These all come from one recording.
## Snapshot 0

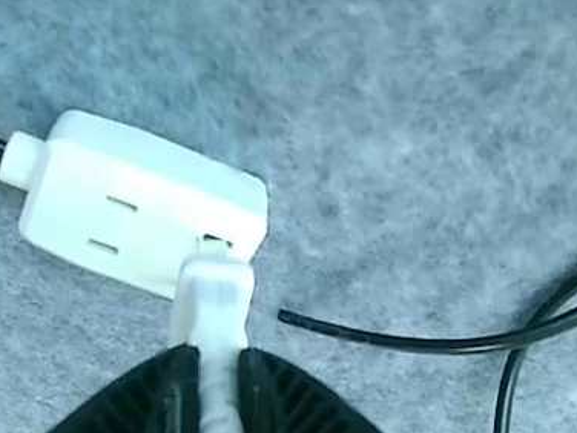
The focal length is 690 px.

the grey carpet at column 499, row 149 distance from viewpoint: 15.2 cm
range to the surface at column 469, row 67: 14.2 cm
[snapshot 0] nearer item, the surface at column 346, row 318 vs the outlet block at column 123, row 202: the outlet block at column 123, row 202
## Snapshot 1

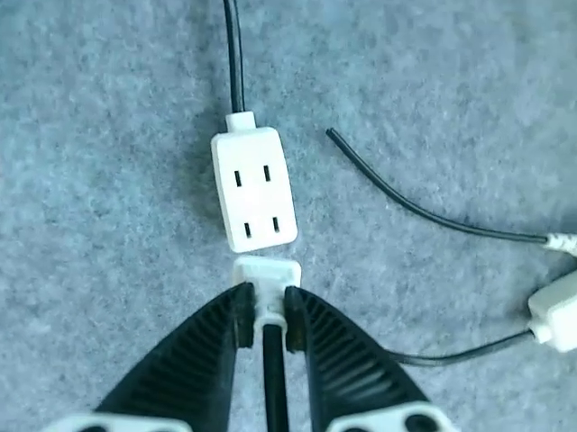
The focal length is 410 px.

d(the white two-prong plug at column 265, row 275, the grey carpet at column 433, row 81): 12.3 cm
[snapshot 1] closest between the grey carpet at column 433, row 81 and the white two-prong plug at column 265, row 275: the white two-prong plug
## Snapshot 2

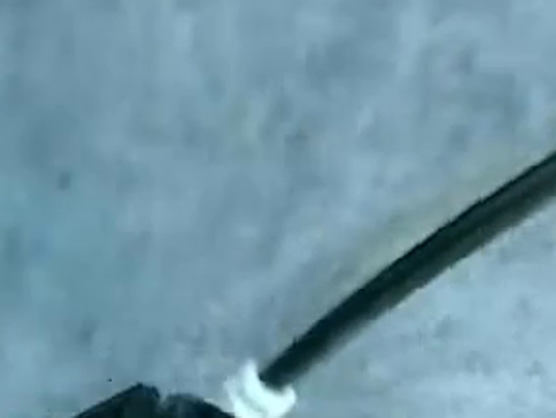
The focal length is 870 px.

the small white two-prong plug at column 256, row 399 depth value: 13.5 cm
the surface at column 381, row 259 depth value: 12.2 cm
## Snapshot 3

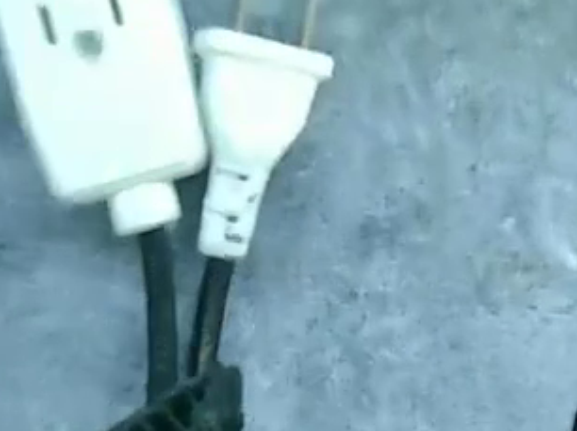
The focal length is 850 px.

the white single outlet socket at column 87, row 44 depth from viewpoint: 14.7 cm
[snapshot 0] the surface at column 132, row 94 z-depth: 14.7 cm
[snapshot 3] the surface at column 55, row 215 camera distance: 16.7 cm
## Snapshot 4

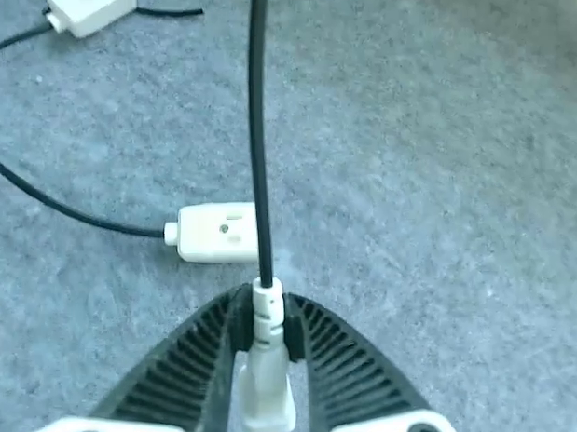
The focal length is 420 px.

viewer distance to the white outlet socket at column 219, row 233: 21.9 cm
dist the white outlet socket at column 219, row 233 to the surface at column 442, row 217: 13.7 cm
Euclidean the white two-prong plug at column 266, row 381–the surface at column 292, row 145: 17.4 cm
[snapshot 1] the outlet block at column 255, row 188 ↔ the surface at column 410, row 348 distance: 11.9 cm
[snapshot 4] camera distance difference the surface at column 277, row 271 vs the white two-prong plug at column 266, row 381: 11.7 cm
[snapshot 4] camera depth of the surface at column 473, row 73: 30.3 cm
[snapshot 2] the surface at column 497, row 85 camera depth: 10.7 cm
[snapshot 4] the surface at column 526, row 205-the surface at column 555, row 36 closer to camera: the surface at column 526, row 205
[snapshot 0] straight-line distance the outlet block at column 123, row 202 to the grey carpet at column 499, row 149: 8.1 cm
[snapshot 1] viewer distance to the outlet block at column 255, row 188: 16.4 cm
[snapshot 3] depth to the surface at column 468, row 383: 15.9 cm
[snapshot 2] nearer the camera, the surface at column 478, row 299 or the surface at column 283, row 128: the surface at column 283, row 128
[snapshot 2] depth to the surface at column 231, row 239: 11.5 cm
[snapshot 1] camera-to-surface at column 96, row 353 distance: 18.2 cm
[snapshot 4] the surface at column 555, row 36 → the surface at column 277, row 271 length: 28.9 cm
